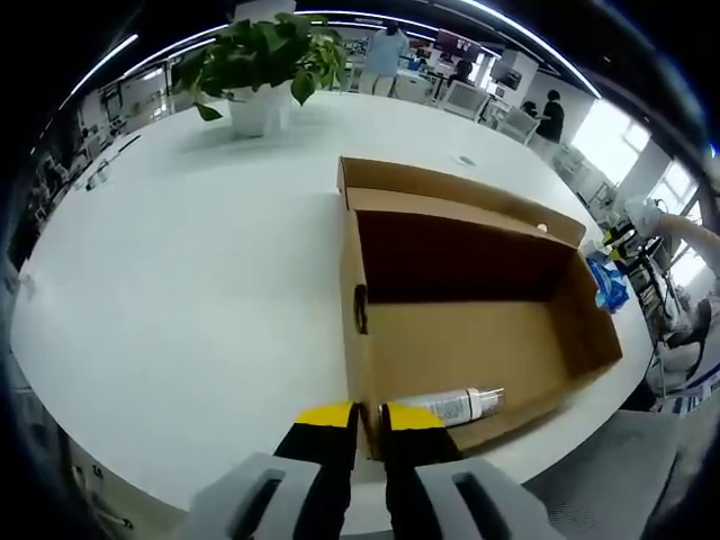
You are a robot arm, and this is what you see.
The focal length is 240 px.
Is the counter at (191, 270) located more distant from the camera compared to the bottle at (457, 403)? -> Yes
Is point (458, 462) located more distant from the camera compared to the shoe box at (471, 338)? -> No
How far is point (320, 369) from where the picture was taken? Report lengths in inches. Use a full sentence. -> Looking through the camera, point (320, 369) is about 7.3in away.
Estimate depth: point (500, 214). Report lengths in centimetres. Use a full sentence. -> The z-distance from the camera to point (500, 214) is 32.7cm.
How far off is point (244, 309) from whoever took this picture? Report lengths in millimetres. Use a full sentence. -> Point (244, 309) lies at roughly 199mm from the camera.
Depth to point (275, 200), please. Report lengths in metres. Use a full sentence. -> Measured from the camera, point (275, 200) is 0.281m away.
